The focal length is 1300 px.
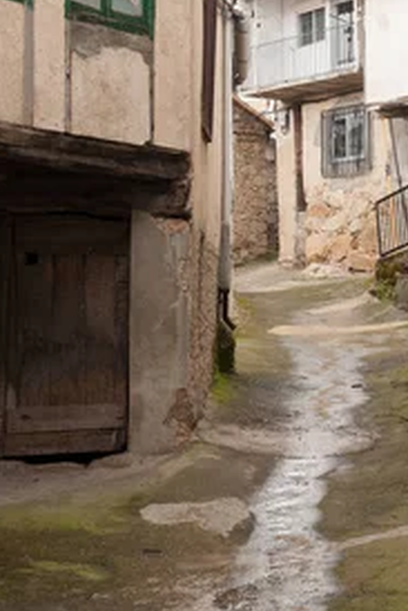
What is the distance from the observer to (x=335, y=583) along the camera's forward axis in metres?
7.49

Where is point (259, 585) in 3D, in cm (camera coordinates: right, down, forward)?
(32, 159, 762)

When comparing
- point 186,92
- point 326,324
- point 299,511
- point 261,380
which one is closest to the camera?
point 299,511

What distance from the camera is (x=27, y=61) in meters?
9.69

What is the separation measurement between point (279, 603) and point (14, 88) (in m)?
4.39

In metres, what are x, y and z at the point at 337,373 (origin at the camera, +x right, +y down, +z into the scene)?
(1.72, 0.87, 16.73)

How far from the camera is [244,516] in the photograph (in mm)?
9482

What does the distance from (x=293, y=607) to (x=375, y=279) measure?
17755 millimetres

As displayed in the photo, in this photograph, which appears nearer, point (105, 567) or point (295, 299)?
point (105, 567)

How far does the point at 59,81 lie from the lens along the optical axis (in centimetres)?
997

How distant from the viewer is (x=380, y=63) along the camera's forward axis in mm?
29923

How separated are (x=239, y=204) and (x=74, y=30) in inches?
1003

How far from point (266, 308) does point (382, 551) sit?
16884mm

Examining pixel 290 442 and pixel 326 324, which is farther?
pixel 326 324

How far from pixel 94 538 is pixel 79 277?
11.4ft

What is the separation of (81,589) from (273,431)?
5.49 meters

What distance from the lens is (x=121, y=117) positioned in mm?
10550

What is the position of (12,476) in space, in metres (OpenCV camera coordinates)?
(-1.59, 1.41, 11.15)

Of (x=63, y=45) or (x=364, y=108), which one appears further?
(x=364, y=108)

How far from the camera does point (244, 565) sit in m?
8.18

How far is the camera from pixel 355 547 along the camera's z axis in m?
8.23

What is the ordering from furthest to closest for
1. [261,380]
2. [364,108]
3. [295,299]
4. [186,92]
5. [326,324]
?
[364,108], [295,299], [326,324], [261,380], [186,92]

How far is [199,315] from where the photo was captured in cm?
1255
